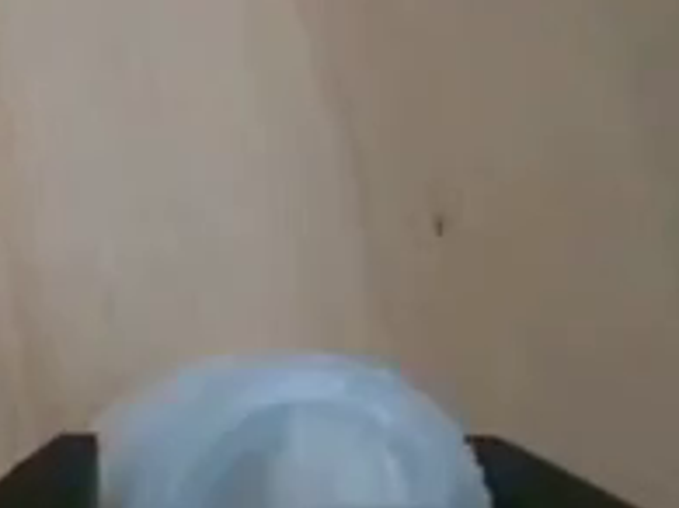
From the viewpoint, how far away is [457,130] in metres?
0.169

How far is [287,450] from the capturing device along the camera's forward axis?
9.6 cm

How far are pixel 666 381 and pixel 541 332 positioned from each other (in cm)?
2.1

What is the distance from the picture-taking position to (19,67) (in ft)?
0.486

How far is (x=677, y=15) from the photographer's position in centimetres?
18.5

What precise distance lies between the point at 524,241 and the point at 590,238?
11 millimetres

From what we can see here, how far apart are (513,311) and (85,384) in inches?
2.45

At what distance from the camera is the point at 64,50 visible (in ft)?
0.495

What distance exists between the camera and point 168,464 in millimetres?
96

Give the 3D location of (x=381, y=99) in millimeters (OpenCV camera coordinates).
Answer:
(5, -22, 166)

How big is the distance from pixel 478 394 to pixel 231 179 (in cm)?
4.6

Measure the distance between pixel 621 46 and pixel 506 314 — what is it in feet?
0.151

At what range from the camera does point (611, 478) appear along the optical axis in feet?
0.552

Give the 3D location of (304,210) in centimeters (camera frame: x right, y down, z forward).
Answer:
(-0.5, -0.6, 15.9)

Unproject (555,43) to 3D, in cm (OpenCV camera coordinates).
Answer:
(3.1, -3.1, 17.7)

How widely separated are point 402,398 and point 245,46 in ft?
0.247

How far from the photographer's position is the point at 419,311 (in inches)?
6.39

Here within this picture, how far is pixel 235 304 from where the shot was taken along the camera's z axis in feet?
0.503
